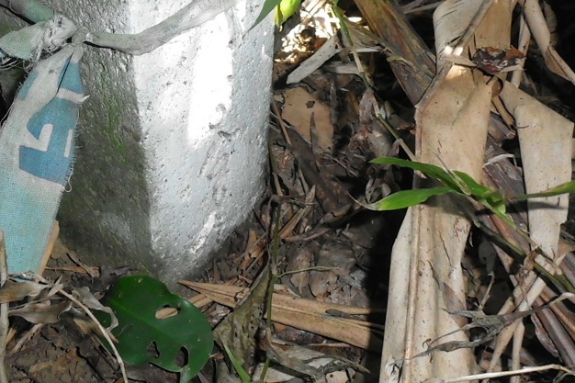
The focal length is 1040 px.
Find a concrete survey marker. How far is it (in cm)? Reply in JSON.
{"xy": [165, 92], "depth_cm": 60.4}
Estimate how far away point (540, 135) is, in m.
0.624
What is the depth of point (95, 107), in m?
0.622
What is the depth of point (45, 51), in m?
0.593
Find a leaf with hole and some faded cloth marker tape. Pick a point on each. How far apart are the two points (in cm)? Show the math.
Leaf with hole: pixel (158, 327), depth: about 64.1 cm
Faded cloth marker tape: pixel (62, 98), depth: about 59.3 cm
Offset in the image plane: about 15.1 cm
Depth offset = 64.1 - 59.3 = 4.8 cm
Total distance = sqrt(offset in the image plane^2 + depth offset^2) = sqrt(15.1^2 + 4.8^2) = 15.8 cm
